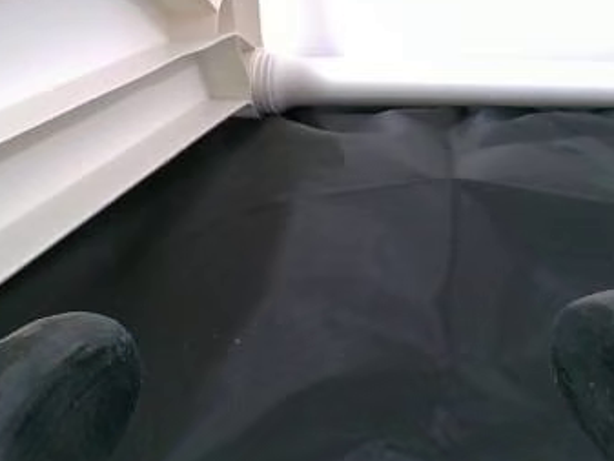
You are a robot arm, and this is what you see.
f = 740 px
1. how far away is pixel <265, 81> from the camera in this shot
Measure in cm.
Around 59.4 cm.
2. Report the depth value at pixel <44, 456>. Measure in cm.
Maybe 7.1 cm.
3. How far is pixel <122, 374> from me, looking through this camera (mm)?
That's 93 mm.
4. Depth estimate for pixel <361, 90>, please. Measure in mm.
Looks like 599 mm.
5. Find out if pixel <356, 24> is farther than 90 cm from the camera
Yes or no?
no
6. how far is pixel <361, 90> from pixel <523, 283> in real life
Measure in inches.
The distance is about 12.9 in.
